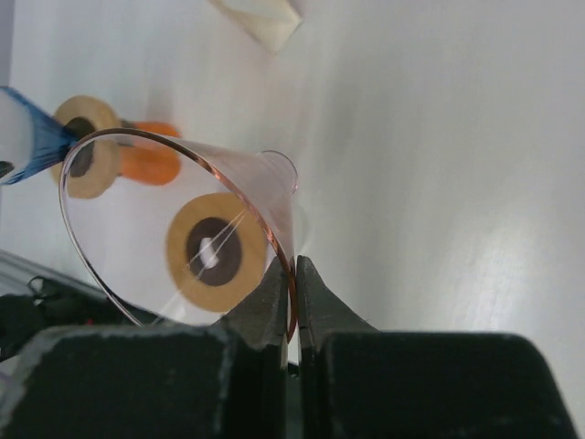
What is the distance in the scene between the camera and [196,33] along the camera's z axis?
52.2 cm

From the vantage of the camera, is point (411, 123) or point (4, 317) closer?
point (411, 123)

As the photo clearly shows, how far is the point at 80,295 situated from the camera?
628 millimetres

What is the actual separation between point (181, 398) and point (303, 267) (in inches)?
3.72

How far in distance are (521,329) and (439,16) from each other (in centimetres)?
35.5

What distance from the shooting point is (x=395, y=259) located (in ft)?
1.405

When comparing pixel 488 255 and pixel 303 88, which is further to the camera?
pixel 303 88

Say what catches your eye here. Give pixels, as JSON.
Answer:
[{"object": "dripper", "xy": [164, 183]}]

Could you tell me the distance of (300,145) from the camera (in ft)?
1.537

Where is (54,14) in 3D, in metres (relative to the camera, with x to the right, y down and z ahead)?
(-0.436, -0.374, 0.637)

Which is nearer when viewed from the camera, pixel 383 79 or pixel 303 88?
pixel 383 79

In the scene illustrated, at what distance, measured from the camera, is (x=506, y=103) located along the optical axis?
375 mm

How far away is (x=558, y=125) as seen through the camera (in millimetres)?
358

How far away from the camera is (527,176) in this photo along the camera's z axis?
0.370m

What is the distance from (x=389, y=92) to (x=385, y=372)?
436mm

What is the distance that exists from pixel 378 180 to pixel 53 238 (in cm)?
61.4

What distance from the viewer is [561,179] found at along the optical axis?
0.359 m

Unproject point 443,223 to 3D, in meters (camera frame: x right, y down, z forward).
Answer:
(0.167, 0.002, 0.405)
